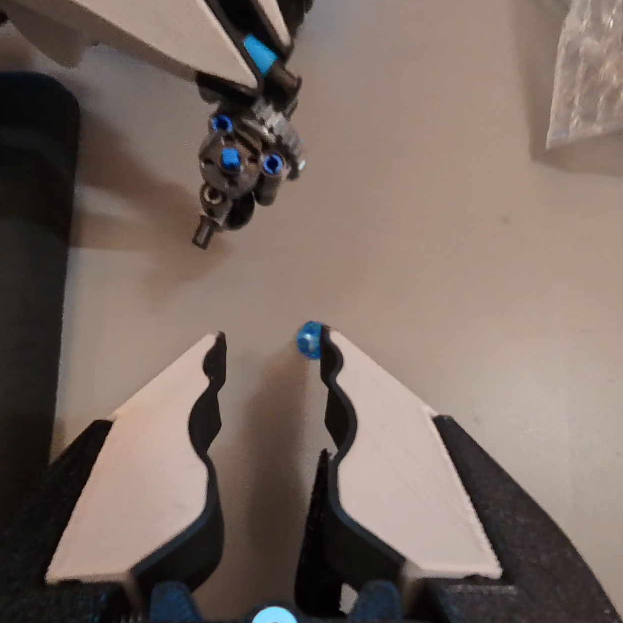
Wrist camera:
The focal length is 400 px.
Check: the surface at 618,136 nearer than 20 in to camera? Yes.
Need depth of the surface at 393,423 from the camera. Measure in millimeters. ~90 mm.
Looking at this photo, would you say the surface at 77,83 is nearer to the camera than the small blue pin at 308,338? No.
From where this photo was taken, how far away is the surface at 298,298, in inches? ~7.1 in.
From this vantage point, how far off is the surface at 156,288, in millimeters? ~180 mm.
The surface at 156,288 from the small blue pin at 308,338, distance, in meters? ~0.074 m.
